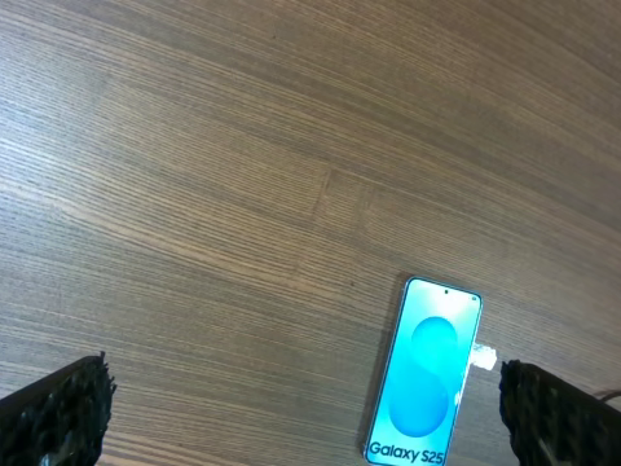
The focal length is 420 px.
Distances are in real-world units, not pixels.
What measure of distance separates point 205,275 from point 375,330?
137mm

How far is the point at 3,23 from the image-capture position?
26.6 centimetres

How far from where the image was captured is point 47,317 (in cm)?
26.7

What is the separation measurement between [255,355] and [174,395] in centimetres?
6.1

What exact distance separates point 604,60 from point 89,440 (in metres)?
0.494

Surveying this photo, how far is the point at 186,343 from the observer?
0.949 ft

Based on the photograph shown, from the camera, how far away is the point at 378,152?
1.085 ft

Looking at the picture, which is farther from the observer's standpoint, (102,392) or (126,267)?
(126,267)

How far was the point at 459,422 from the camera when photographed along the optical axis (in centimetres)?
34.2

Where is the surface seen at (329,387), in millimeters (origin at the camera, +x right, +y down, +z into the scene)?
(14, 116, 314)

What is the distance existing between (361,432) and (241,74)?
0.284 metres

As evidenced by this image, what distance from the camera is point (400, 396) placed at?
320 mm

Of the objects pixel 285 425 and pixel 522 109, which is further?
pixel 522 109

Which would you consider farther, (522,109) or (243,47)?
(522,109)

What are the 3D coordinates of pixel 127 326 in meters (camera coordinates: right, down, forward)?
(-0.122, 0.063, 0.279)

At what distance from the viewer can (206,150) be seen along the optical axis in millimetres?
297

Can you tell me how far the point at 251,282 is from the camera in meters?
0.302

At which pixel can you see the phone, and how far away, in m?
(423, 390), 0.325 m
